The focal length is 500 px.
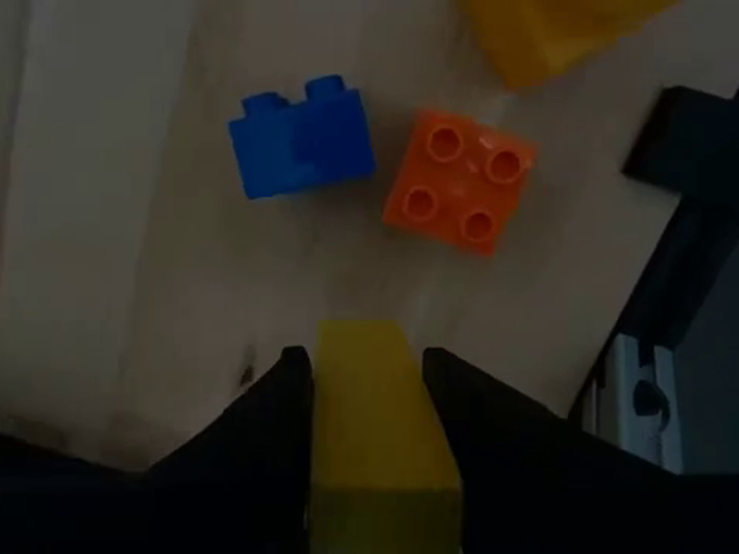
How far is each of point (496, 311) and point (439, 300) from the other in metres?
0.018

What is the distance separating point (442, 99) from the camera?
5.63 inches

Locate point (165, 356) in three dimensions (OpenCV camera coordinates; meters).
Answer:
(-0.069, 0.027, 0.163)

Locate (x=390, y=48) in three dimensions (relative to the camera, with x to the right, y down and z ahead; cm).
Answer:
(0.5, -6.3, 13.9)

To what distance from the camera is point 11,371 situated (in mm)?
164

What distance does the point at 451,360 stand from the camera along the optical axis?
9.6 centimetres

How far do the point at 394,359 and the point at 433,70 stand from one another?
3.23 inches

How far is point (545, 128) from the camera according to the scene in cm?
14.6

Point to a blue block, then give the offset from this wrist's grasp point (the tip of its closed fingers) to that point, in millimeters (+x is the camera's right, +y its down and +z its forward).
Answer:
(300, 139), offset (-16, -52, 4)

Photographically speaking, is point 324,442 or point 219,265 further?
point 219,265

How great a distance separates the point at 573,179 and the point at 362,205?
0.061 meters

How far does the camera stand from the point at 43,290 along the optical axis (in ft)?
0.513

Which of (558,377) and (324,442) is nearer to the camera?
(324,442)

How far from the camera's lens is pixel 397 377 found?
0.342ft

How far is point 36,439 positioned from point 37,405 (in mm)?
14

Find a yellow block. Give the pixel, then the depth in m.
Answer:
[371, 423], 0.087 m

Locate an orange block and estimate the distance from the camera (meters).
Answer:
[461, 176], 0.128 meters

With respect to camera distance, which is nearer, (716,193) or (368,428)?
(368,428)

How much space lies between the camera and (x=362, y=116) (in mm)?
113

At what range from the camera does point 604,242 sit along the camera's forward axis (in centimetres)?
15.5
